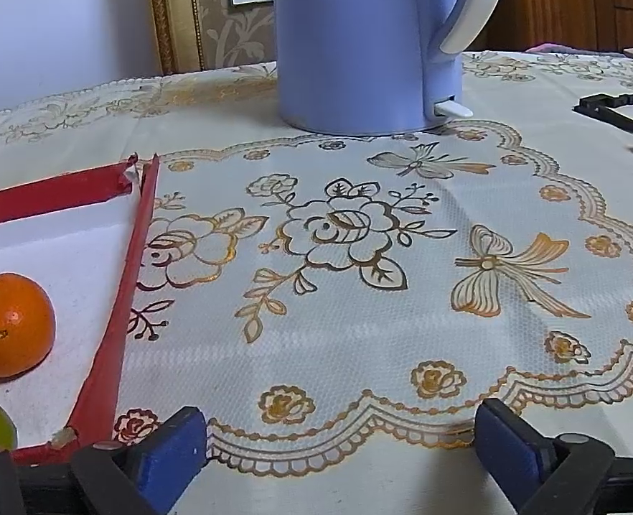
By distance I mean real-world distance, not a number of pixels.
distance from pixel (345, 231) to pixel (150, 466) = 18.1 centimeters
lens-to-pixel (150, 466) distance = 10.1 centimeters
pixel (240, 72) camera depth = 58.2 centimeters
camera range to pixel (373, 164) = 33.8 centimeters
